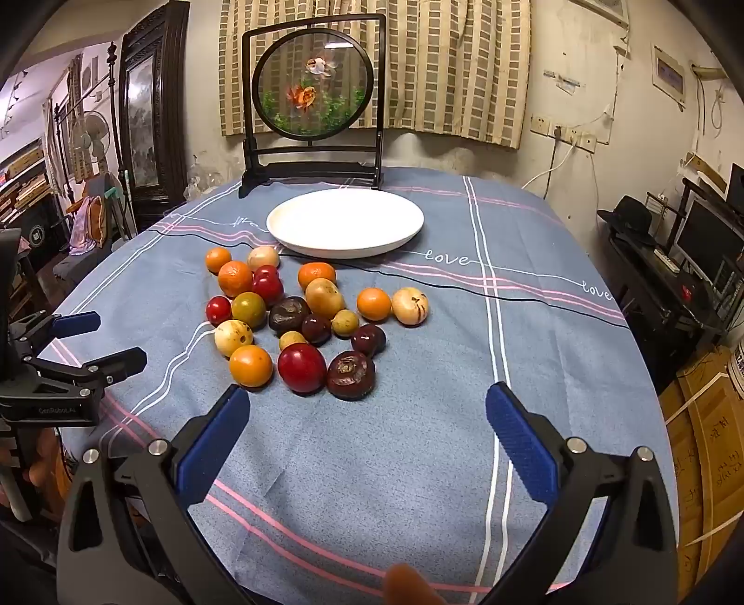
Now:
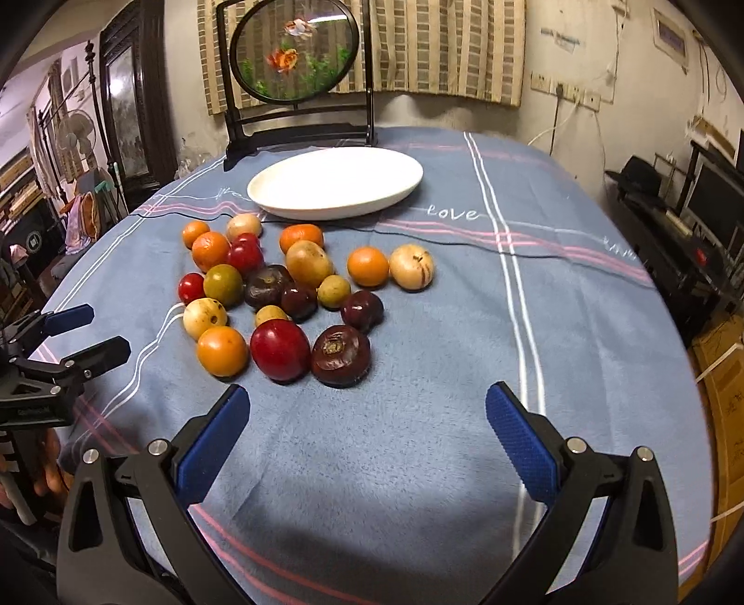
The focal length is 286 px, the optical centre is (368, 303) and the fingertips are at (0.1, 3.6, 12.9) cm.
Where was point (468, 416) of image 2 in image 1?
[450, 426]
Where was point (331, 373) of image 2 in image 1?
[344, 388]
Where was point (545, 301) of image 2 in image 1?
[521, 338]
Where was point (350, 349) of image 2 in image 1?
[359, 370]
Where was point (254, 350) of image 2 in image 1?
[281, 367]
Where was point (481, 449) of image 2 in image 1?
[461, 451]
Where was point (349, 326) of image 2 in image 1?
[359, 352]
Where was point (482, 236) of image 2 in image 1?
[472, 280]
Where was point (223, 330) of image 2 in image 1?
[254, 349]
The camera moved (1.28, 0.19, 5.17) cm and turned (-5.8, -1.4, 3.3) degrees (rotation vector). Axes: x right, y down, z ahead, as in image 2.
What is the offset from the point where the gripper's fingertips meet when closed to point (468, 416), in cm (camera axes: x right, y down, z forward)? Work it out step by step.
In image 1: (450, 426)
Lens distortion: too large to triangulate
Depth by eye ≈ 16.2 cm
Right of the camera ≈ 6.2 cm
Down from the camera ≈ 7.1 cm
Offset = (right, down, depth) - fingertips = (6.2, 7.1, 16.2) - (0.1, 3.6, 12.9) = (6.1, 3.5, 3.3) cm
Between the fingers? no
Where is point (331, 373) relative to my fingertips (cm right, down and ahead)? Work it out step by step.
In image 1: (344, 388)
Lens distortion: small
With the camera's turn undone = (344, 388) rotated by (5.8, 1.4, -3.3) degrees = (356, 358)
Disparity in x = 356 - 331 = 25 px
Pixels from centre = 356 - 368 = -12 px
Depth = (focal length · move right - pixels from centre · move ahead) / disparity = (286 · 1.28 - (-12) · 5.17) / 25 = (366.08 - (-62.04)) / 25 = 428.12 / 25 = 17.1 cm
Right of the camera = (x - centre x) · depth / focal length = (331 - 368) · 17.1 / 286 = -2.2 cm
Down from the camera = (y - centre y) · depth / focal length = (373 - 303) · 17.1 / 286 = 4.2 cm
Offset = (right, down, depth) - fingertips = (-2.2, 4.2, 17.1) - (0.1, 3.6, 12.9) = (-2.3, 0.6, 4.2) cm
Between the fingers? no
